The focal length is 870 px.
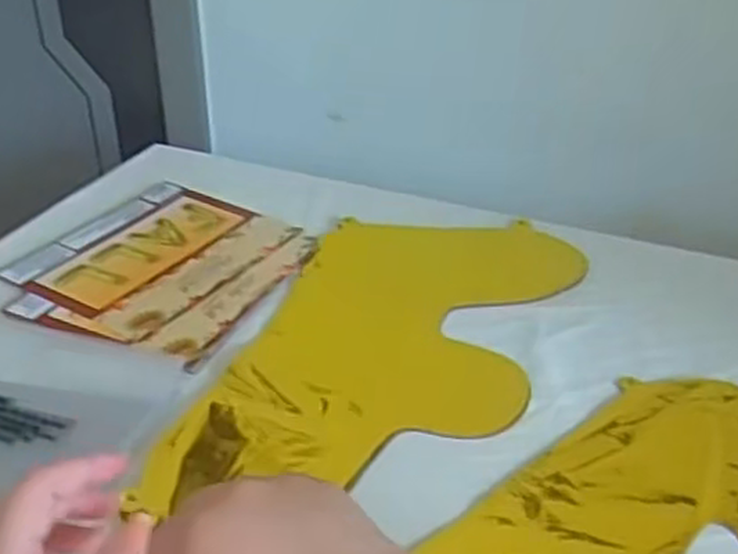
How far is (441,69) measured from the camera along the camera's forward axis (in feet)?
4.08

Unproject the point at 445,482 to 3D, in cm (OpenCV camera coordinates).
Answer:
(4.4, 11.9, 50.3)

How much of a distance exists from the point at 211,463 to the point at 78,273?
9.91 inches

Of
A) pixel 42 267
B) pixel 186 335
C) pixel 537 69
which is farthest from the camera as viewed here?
pixel 537 69

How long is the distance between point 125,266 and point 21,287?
78mm

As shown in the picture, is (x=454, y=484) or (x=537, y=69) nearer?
(x=454, y=484)

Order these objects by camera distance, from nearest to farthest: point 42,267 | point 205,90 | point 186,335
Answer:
1. point 186,335
2. point 42,267
3. point 205,90

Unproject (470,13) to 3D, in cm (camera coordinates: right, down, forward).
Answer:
(14.1, -36.8, 120.7)

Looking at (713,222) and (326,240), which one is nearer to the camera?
(326,240)

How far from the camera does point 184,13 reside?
100.6cm

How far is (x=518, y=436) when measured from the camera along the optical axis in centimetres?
53.9

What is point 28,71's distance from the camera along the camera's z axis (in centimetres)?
120.4

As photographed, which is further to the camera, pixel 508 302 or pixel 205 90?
pixel 205 90

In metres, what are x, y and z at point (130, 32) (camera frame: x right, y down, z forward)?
(-0.288, -0.296, 1.054)

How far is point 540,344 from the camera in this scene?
61.6 cm

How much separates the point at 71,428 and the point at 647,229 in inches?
32.72

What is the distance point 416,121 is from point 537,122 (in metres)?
0.18

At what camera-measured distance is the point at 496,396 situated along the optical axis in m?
0.57

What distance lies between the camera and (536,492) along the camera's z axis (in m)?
0.50

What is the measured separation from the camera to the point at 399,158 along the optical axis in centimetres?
128.4

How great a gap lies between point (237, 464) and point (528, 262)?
1.035 ft

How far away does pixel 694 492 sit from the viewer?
0.50 meters

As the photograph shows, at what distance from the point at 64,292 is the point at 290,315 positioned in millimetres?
175
